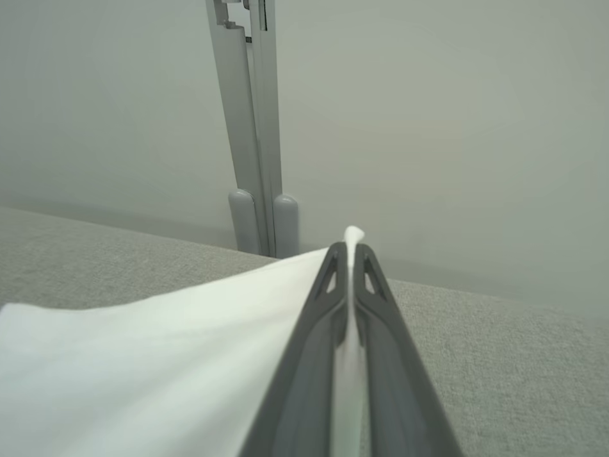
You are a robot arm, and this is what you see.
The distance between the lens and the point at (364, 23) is 33.6 cm.
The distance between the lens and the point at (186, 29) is 38.9 cm.
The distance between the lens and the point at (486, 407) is 15.8 cm.
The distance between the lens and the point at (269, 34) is 36.8 cm.
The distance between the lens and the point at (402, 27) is 32.8 cm.
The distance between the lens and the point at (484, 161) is 39.1 cm.
